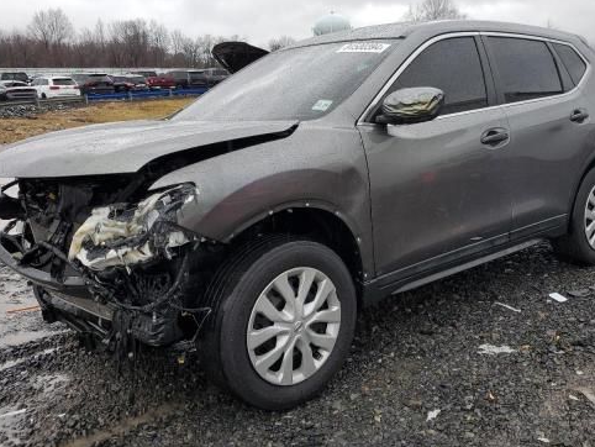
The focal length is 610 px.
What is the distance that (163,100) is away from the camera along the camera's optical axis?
3475 cm

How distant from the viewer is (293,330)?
2.82 m

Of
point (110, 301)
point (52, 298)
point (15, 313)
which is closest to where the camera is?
point (110, 301)

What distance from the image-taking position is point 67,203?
9.56 ft

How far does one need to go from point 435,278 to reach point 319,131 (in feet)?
3.75

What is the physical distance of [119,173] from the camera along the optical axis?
99.2 inches

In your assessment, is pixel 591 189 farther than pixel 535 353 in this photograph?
Yes

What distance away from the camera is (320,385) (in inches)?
117

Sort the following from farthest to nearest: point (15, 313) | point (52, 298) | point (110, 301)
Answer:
point (15, 313)
point (52, 298)
point (110, 301)

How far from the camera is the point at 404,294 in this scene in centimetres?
432

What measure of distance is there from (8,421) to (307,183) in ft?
6.07

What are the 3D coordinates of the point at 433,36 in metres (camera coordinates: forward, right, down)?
(3.54, 0.81, -1.11)

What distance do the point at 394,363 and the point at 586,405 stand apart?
3.23 ft

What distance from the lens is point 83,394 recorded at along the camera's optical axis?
10.5ft

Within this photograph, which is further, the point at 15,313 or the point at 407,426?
the point at 15,313

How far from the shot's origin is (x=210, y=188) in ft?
8.39

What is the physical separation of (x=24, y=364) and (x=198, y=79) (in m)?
42.4

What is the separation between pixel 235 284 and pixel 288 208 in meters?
0.43

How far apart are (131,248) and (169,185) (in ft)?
0.98

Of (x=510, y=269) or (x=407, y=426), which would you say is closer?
(x=407, y=426)

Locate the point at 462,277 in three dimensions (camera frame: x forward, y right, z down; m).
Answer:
(4.60, 1.26, 0.41)

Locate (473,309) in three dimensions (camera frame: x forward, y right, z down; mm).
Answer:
(4017, 1177, 573)

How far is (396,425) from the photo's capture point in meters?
2.76
